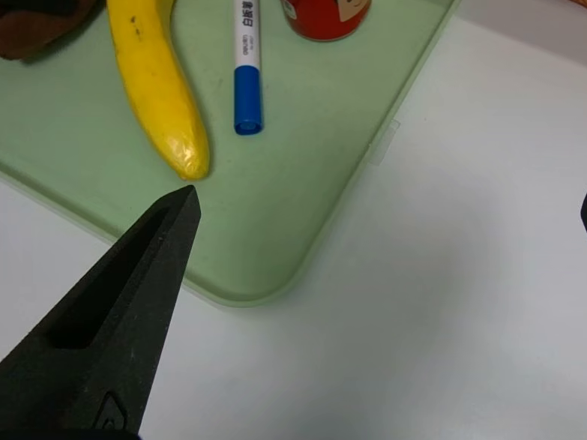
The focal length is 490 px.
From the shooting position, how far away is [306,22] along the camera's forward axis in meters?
0.289

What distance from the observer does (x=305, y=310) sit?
0.255 meters

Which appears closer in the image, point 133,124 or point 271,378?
point 271,378

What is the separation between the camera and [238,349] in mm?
254

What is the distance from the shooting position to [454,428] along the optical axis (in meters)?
0.225

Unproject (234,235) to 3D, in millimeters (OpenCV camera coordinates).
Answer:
(-32, 9, 274)

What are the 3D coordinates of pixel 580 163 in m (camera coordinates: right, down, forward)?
(0.161, -0.032, 0.256)

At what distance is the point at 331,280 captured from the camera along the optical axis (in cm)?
25.8

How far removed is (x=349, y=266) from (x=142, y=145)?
145 millimetres

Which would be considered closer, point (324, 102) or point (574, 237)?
point (574, 237)

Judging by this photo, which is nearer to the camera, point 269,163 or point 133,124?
point 269,163

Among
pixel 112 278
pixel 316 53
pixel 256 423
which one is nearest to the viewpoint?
pixel 112 278

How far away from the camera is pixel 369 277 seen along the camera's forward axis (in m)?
0.255

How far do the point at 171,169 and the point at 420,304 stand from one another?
0.162 m

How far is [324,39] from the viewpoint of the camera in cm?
30.0

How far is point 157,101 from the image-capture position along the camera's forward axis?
0.887 feet

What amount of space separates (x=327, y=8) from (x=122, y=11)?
0.116 metres

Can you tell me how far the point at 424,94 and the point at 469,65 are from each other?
0.034 m

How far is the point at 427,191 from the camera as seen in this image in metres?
0.265

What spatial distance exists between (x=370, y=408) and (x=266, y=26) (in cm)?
23.7

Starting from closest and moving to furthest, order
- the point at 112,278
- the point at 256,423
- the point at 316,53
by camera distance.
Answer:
the point at 112,278, the point at 256,423, the point at 316,53

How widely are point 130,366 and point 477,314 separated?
0.654ft

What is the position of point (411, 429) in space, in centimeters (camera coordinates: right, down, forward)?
(5.7, 10.1, 22.8)
